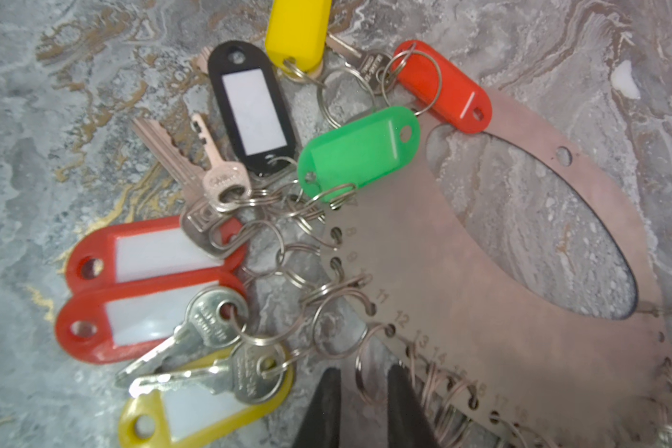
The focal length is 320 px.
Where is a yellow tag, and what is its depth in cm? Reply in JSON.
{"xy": [300, 11], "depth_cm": 12.4}
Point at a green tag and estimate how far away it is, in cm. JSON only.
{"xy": [374, 144], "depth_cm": 11.2}
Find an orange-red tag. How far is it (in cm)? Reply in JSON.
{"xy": [463, 103], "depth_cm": 13.4}
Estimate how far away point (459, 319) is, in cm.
12.1
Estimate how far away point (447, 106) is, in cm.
13.2
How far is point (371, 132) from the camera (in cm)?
11.1
